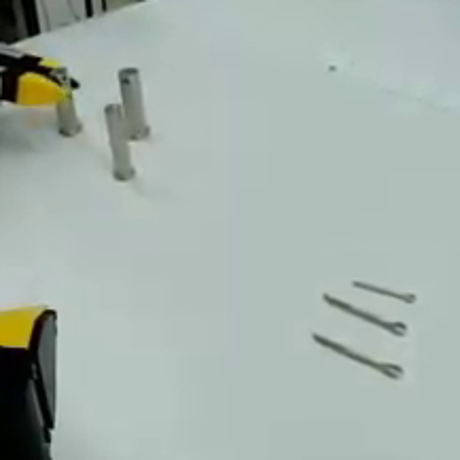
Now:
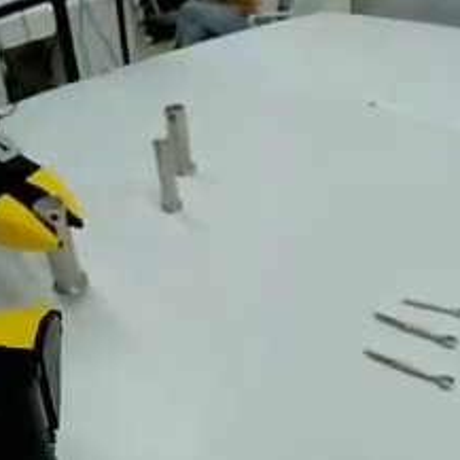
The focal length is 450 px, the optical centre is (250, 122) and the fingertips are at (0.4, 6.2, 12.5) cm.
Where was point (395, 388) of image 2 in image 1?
[344, 374]
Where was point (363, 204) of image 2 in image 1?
[318, 176]
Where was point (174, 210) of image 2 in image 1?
[127, 178]
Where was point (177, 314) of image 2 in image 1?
[126, 290]
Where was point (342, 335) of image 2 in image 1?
[292, 318]
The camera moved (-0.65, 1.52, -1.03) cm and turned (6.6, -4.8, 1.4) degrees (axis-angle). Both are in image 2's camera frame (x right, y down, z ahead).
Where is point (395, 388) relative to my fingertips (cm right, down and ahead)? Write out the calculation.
In image 1: (344, 374)
Lens distortion: too large to triangulate
Estimated depth ~ 19.1 cm
Right of the camera ~ 7.4 cm
Down from the camera ~ 13.5 cm
From the fingertips = (right, down, depth) - fingertips = (7.4, 13.5, 19.1) - (0.4, 6.2, 12.5) = (7.0, 7.3, 6.6) cm
Would closing now pinch that exact spot? no
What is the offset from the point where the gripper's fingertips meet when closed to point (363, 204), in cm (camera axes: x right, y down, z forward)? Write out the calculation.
In image 1: (318, 176)
Lens distortion: too large to triangulate
Estimated depth ~ 35.5 cm
Right of the camera ~ 9.2 cm
Down from the camera ~ 6.7 cm
From the fingertips = (right, down, depth) - fingertips = (9.2, 6.7, 35.5) - (0.4, 6.2, 12.5) = (8.8, 0.5, 23.0) cm
Would closing now pinch that exact spot? no
